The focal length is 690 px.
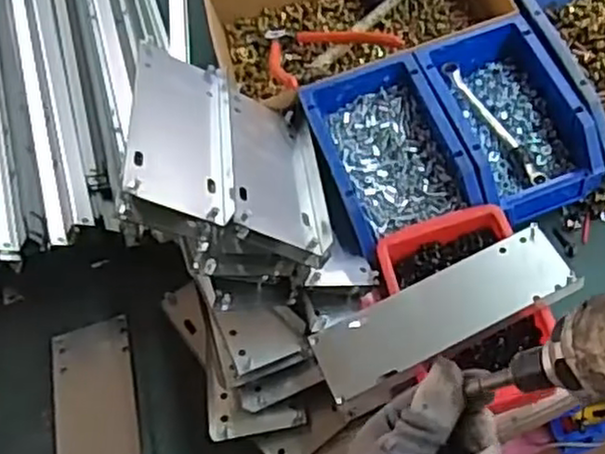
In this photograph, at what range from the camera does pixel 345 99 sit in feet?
1.97

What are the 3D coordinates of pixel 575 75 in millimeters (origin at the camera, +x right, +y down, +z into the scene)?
(215, -121, 519)

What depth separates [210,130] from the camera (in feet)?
1.72

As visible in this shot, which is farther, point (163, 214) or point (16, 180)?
point (16, 180)

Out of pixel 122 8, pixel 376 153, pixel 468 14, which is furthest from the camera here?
pixel 122 8

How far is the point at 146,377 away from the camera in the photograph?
0.56 m

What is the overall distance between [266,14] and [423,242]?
0.33 meters

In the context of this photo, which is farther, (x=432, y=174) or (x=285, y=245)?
(x=432, y=174)

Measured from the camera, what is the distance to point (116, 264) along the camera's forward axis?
0.62 meters

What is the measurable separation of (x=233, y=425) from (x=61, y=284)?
8.25 inches

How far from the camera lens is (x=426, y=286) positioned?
1.587ft

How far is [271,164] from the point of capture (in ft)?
1.75

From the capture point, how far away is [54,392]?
0.57 metres

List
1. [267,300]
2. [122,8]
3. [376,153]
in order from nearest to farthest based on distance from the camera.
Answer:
[267,300]
[376,153]
[122,8]

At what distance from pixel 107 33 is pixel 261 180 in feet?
1.07

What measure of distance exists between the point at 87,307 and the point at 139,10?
1.125ft

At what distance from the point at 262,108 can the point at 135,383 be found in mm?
231

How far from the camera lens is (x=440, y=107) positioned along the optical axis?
1.782 ft

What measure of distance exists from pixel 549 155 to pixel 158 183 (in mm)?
303

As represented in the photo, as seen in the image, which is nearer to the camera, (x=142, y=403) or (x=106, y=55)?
(x=142, y=403)

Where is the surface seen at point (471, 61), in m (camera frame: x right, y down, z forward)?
(0.152, -0.149, 0.609)

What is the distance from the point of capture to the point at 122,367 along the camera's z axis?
55.8cm

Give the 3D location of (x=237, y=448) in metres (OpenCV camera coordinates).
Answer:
(-0.041, 0.153, 0.499)
